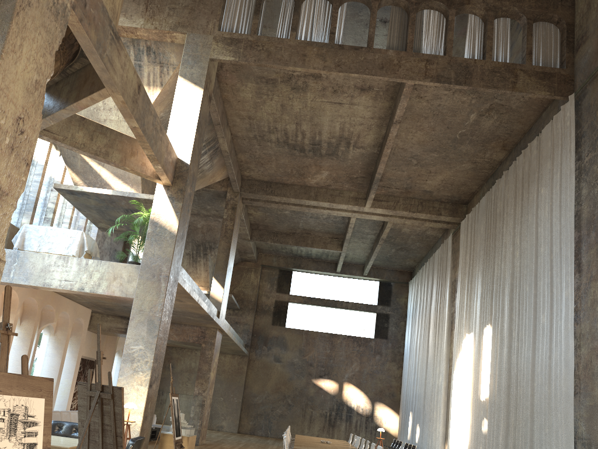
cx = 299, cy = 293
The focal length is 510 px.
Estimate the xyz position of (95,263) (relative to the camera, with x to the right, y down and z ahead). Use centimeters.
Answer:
(-424, -62, 1069)

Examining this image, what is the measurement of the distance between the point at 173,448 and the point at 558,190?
967cm

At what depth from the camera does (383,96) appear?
12.8 m

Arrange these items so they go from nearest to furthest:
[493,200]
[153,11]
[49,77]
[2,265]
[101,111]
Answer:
[2,265] < [49,77] < [153,11] < [101,111] < [493,200]

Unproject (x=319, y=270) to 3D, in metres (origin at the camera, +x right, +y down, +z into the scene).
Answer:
(1.07, -1.25, 27.29)

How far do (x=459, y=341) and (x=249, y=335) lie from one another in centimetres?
1257

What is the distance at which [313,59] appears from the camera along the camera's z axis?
11303 mm

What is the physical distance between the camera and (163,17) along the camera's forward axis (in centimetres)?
1154

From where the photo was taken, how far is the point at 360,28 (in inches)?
650

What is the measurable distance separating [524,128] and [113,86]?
10.6 meters

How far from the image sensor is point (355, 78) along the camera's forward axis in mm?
12252

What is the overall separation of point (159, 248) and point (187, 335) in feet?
24.3

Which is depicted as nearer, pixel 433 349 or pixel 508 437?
pixel 508 437

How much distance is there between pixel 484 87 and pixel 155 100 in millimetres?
7624

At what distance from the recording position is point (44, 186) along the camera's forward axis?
48635 millimetres

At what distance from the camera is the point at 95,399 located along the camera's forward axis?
16.4ft

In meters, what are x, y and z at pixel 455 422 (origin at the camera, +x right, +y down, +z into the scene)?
(4.90, 4.04, 16.10)

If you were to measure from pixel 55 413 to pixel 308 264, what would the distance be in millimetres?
16364

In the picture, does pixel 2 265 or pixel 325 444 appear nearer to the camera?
pixel 2 265

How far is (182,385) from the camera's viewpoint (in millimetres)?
25971

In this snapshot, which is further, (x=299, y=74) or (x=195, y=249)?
(x=195, y=249)

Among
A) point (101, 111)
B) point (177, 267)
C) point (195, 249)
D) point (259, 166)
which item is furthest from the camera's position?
point (195, 249)

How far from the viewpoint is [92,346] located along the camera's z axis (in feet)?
59.7
